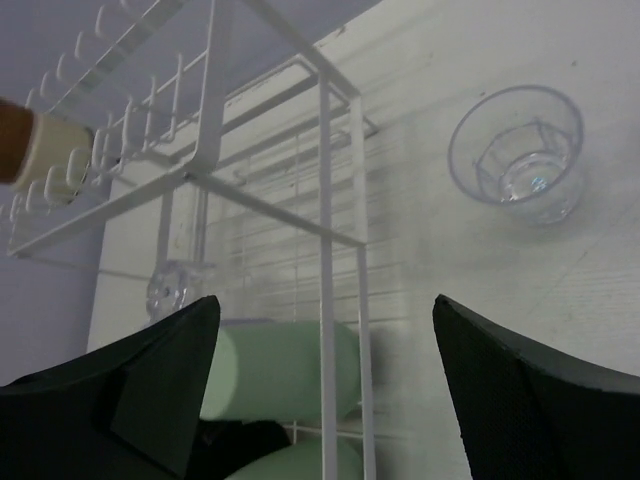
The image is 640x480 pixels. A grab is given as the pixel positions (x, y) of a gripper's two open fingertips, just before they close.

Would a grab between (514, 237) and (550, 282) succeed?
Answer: No

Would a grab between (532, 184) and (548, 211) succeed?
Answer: Yes

